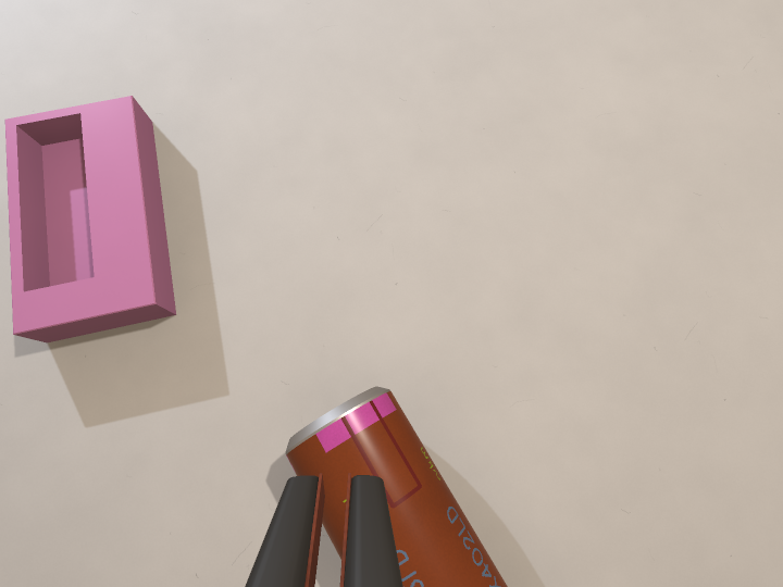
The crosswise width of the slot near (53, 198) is 33 mm.
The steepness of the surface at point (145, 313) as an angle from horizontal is 90°.
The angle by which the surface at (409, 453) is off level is 48°.
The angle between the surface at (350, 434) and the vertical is 83°.
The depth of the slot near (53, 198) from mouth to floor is 20 mm.
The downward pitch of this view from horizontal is 75°.
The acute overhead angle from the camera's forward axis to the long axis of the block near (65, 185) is 15°.
